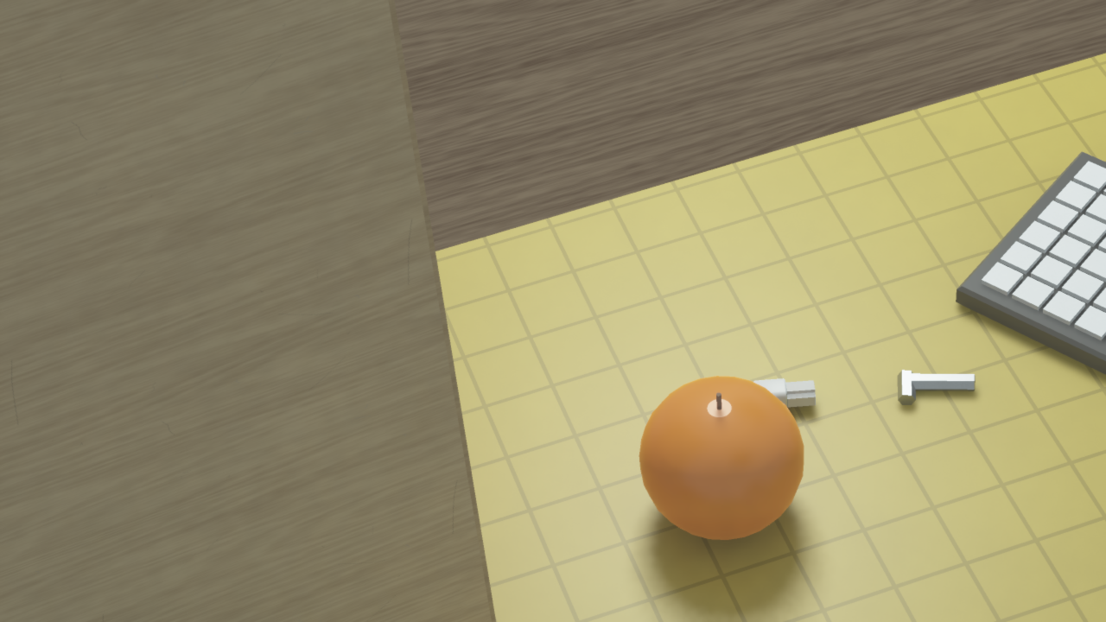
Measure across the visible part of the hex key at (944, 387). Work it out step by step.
Physical span: about 4.0 cm
Opposite edges: (898, 387), (975, 387)
Apparent span = 975 - 898 = 77 px
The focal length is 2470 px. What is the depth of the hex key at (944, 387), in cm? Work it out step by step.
Distance = focal length * physical span / apparent span = 2470 * 4.0 / 77 = 128.3 cm
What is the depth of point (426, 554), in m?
1.127
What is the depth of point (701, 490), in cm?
119.4
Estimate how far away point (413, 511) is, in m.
1.103
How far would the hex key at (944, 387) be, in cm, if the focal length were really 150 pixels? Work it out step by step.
Distance = focal length * physical span / apparent span = 150 * 4.0 / 77 = 7.8 cm
